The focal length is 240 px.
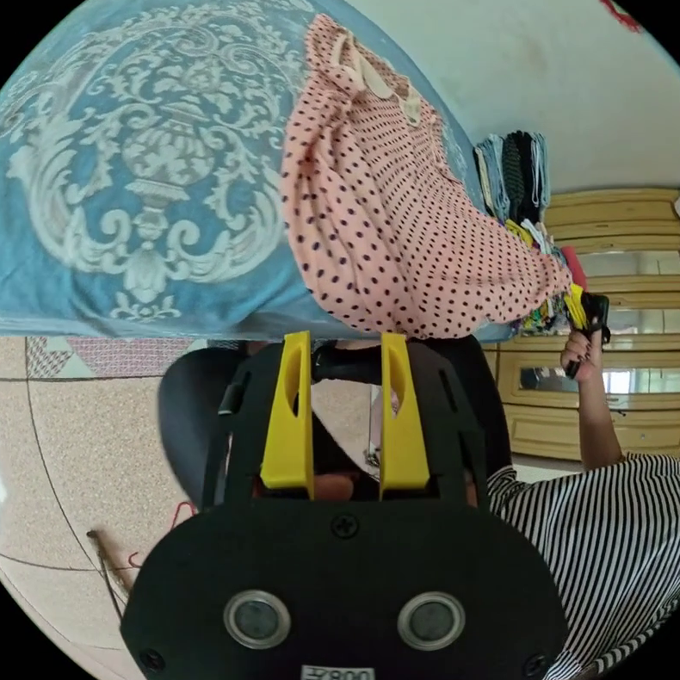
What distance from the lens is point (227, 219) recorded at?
219mm

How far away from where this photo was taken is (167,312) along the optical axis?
22.9cm

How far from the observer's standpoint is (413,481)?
0.061 m

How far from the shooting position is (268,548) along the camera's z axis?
0.041 metres

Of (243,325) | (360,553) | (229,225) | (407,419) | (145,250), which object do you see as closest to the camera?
(360,553)

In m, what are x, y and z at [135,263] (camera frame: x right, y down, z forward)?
(-0.185, -0.070, 0.166)

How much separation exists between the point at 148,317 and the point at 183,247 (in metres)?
0.095

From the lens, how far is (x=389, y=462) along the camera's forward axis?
0.066 metres

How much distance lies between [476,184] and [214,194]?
1.515 meters

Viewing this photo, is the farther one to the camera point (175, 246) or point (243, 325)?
point (243, 325)

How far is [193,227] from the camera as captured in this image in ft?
0.641

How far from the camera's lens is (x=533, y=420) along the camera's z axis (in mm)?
1785

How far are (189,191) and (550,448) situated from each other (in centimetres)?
284.7

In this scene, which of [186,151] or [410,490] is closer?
[410,490]

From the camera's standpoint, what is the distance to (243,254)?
23.6 centimetres

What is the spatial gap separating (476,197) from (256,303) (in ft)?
4.482

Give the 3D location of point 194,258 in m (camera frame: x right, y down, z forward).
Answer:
(-0.142, -0.080, 0.203)

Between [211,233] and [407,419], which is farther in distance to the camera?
[211,233]

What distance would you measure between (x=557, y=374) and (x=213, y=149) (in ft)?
8.649

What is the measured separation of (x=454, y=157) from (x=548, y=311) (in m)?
0.873

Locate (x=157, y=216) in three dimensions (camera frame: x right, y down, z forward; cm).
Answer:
(-16.9, -11.5, 17.0)

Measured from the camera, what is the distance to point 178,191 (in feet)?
0.594

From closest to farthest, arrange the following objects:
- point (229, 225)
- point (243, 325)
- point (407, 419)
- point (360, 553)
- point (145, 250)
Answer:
point (360, 553) < point (407, 419) < point (145, 250) < point (229, 225) < point (243, 325)
